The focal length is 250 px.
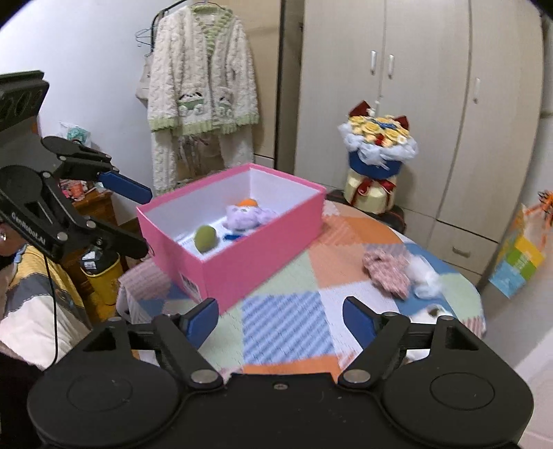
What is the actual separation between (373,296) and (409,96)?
83.3cm

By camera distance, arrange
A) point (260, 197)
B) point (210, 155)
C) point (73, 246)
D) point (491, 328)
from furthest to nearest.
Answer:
point (210, 155) → point (491, 328) → point (260, 197) → point (73, 246)

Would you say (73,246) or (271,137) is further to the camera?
(271,137)

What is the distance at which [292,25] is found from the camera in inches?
38.07

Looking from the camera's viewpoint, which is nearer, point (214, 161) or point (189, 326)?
point (189, 326)

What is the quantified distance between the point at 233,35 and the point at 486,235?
1.467 metres

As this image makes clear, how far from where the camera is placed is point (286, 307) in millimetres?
379

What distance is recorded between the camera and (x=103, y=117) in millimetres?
1120

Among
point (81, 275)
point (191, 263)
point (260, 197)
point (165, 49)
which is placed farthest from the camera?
point (81, 275)

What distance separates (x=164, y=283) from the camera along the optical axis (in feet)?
1.311

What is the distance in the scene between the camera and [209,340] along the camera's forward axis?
1.049 feet

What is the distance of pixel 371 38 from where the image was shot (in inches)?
28.30

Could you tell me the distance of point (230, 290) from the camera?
13.93 inches

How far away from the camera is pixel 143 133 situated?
54.78 inches

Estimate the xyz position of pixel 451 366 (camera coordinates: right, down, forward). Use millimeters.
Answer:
(45, 33, 51)

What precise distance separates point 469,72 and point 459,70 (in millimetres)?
41

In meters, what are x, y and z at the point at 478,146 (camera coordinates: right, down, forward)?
(0.770, -0.373, 0.723)

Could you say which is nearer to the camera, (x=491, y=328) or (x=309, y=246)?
(x=309, y=246)

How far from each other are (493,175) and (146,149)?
1.910 meters

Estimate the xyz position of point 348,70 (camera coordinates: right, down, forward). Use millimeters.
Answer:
(278, -696, 843)

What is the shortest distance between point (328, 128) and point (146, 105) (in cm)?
115.8

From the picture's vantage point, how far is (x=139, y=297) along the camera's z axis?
364mm

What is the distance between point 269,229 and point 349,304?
0.251 meters
